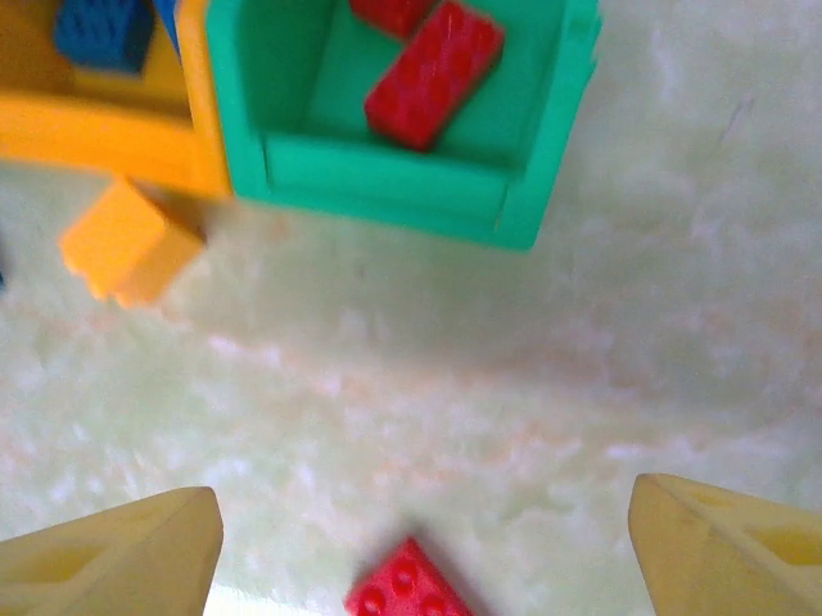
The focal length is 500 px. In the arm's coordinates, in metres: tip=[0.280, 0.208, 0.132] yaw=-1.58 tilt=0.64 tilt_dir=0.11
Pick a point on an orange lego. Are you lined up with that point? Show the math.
Orange lego: at (129, 241)
Spot straight below the gripper: (447, 451)
Gap right in the image: about -0.123 m
Gap up in the image: about 0.086 m
Image right, in the arm's axes = (cos(yaw), sin(yaw)) = (cos(-1.58), sin(-1.58)) = (-0.009, -1.000)
Image up, in the arm's axes = (-sin(yaw), cos(yaw)) = (1.000, -0.009)
Move = gap right * image right + gap up * image up = -0.123 * (-0.009, -1.000) + 0.086 * (1.000, -0.009) = (0.087, 0.122) m
New position = tip + move = (0.280, 0.208) + (0.087, 0.122) = (0.367, 0.330) m
Length of the move = sqrt(0.087^2 + 0.122^2) = 0.150 m
Lined up (within 0.02 m)? 0.150 >= 0.02, so no
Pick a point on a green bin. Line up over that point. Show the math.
Green bin: at (385, 180)
Spot straight below the gripper: (447, 451)
Gap right in the image: about -0.017 m
Gap up in the image: about 0.101 m
Image right, in the arm's axes = (cos(yaw), sin(yaw)) = (cos(-1.58), sin(-1.58)) = (-0.009, -1.000)
Image up, in the arm's axes = (-sin(yaw), cos(yaw)) = (1.000, -0.009)
Move = gap right * image right + gap up * image up = -0.017 * (-0.009, -1.000) + 0.101 * (1.000, -0.009) = (0.101, 0.016) m
New position = tip + move = (0.280, 0.208) + (0.101, 0.016) = (0.381, 0.224) m
Length of the move = sqrt(0.101^2 + 0.016^2) = 0.102 m
Already lined up (within 0.02 m)? 0.102 >= 0.02, so no
